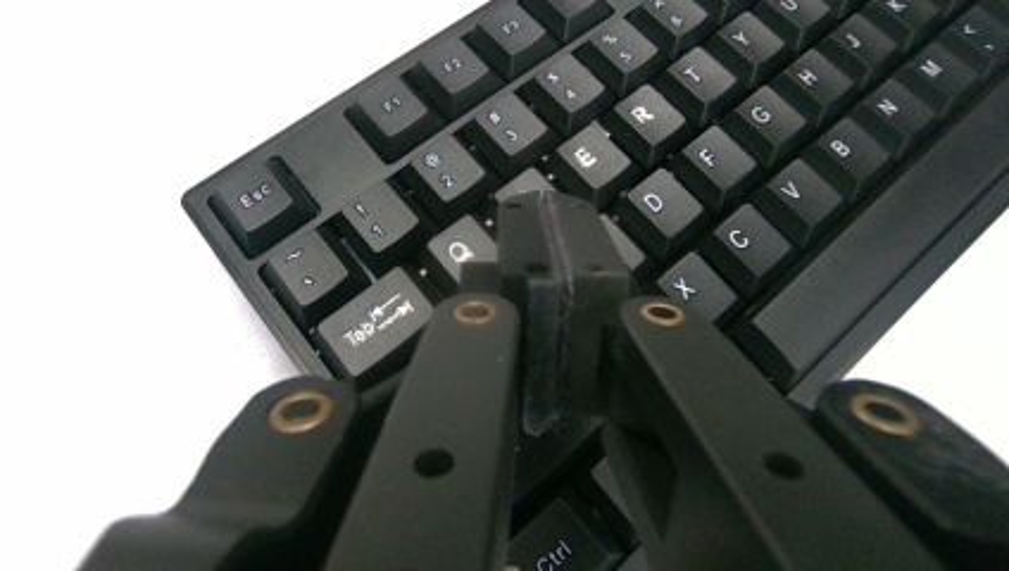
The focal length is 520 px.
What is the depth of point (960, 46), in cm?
13.7
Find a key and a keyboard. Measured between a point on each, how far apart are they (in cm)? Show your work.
Key: at (260, 205), depth: about 11.4 cm
Keyboard: at (772, 134), depth: about 12.4 cm
Gap across the image: about 12.0 cm
Depth gap = 12.4 - 11.4 = 1.0 cm
Distance = sqrt(gap across the image^2 + depth gap^2) = sqrt(12.0^2 + 1.0^2) = 12.0 cm
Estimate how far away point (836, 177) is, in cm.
12.4
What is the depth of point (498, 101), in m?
0.127
